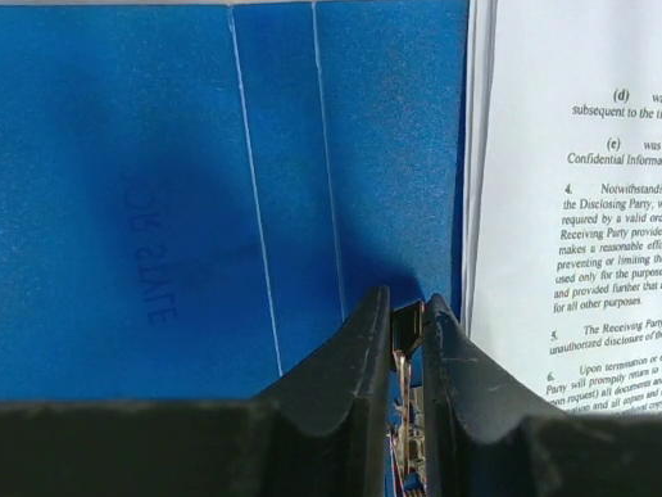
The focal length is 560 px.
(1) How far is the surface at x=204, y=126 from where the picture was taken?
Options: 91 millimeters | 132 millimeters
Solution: 132 millimeters
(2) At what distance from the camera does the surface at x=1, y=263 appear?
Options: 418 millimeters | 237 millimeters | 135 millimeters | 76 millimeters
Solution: 135 millimeters
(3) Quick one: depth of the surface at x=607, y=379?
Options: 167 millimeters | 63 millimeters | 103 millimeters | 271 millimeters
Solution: 167 millimeters
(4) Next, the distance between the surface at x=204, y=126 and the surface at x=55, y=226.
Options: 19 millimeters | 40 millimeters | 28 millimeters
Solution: 40 millimeters
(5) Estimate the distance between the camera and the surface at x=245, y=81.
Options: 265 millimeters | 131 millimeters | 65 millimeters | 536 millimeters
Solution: 131 millimeters
